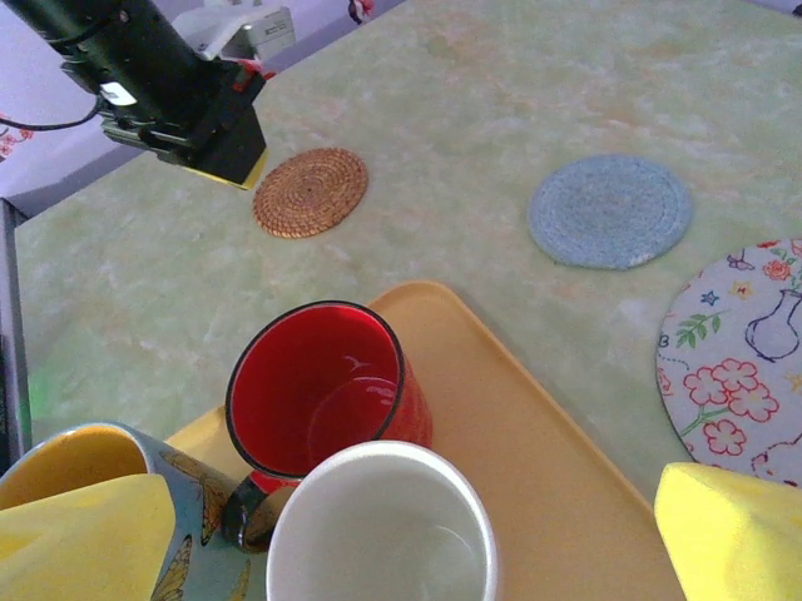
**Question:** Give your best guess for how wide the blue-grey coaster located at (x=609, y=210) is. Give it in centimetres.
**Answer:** about 10.9 cm

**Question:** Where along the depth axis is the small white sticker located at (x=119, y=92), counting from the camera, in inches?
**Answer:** about 10.4 in

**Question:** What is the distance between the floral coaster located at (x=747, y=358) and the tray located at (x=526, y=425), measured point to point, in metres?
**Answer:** about 0.127 m

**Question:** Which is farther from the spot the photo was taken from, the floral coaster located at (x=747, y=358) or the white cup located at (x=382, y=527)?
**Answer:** the floral coaster

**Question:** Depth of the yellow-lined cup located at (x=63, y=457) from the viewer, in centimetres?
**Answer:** about 21.5 cm

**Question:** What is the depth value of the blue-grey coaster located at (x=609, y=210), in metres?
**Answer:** about 0.341 m

